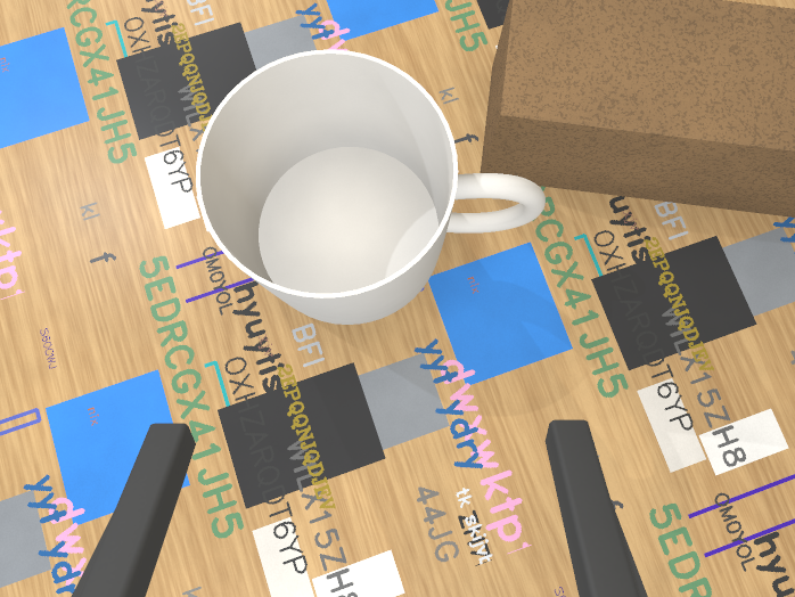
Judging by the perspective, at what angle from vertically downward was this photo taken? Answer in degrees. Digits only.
10
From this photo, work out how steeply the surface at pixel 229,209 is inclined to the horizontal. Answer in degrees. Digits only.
90
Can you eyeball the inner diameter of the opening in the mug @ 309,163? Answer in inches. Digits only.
3.8
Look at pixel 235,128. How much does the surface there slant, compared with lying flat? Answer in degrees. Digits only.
90
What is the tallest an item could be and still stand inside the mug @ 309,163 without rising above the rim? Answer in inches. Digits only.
3.2
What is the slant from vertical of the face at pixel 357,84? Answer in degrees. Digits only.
0
